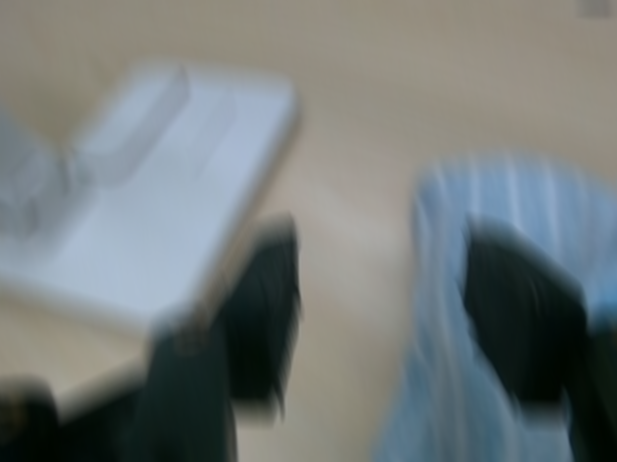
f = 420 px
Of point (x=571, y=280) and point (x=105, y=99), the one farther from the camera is point (x=105, y=99).
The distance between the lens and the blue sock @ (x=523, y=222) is 6 in.
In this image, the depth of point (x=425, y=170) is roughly 9 in.
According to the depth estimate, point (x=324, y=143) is 10 in from the camera.
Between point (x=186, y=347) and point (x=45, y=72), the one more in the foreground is point (x=186, y=347).
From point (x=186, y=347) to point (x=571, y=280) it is 5 in.
